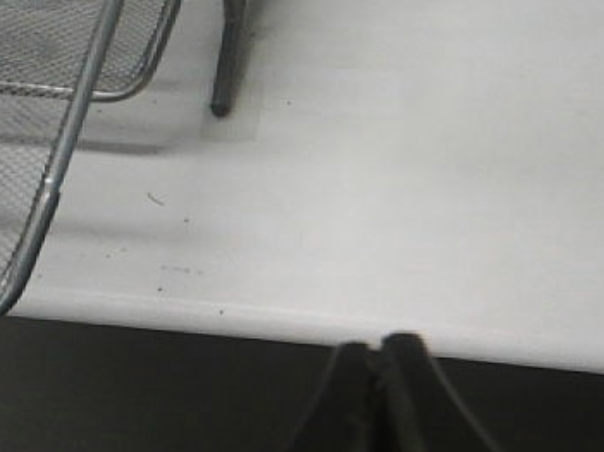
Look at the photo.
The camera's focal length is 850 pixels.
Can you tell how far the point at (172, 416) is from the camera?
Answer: Around 0.954m.
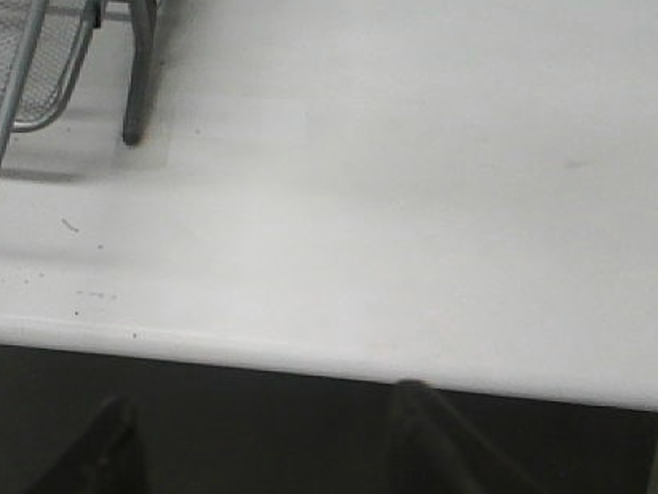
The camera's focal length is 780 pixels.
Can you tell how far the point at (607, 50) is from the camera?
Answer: Around 0.475m.
